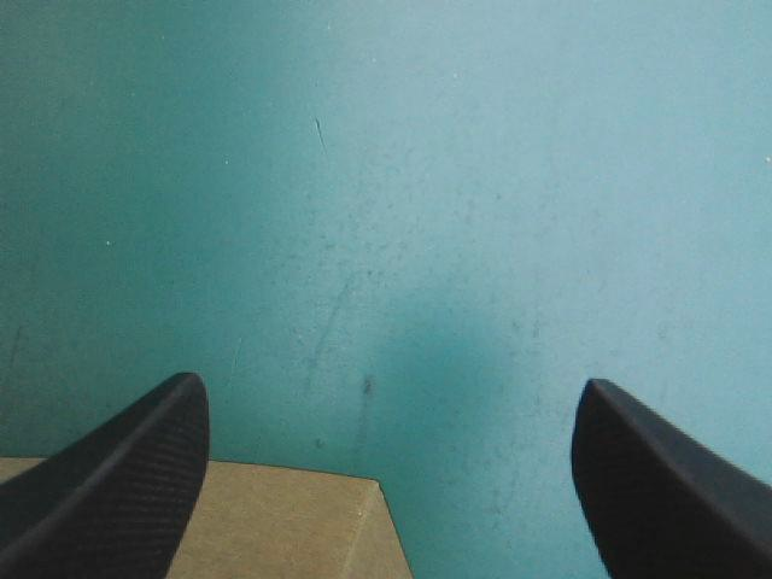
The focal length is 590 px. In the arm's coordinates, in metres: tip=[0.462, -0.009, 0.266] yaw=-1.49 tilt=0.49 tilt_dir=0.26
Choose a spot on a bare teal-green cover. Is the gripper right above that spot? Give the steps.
Bare teal-green cover: pixel (422, 181)
Where the gripper would land: (418, 367)
Gap right in the picture ≈ 0.001 m
Gap up in the picture ≈ 0.098 m
Picture right, in the arm's axes = (cos(yaw), sin(yaw)) = (cos(-1.49), sin(-1.49)) = (0.081, -0.997)
Picture up, in the arm's axes = (-sin(yaw), cos(yaw)) = (0.997, 0.081)
Move = gap right × picture right + gap up × picture up = 0.001 × (0.081, -0.997) + 0.098 × (0.997, 0.081) = (0.098, 0.007) m
Goal = tip + move = (0.462, -0.009) + (0.098, 0.007) = (0.560, -0.002) m
Distance to move = √(0.098² + 0.007²) = 0.098 m
Lined up (within 0.02 m)? 0.098 ≥ 0.02, so no
